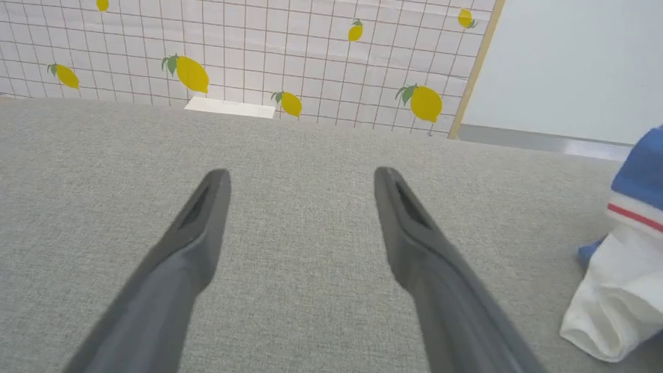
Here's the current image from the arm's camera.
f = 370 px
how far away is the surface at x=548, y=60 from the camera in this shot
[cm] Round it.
It's about 101cm away.
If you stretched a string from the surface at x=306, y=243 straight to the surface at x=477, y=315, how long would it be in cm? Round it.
19cm or so.
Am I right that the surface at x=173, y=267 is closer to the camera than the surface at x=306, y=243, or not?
Yes
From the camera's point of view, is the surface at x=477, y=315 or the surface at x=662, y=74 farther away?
The surface at x=662, y=74 is the farther one.
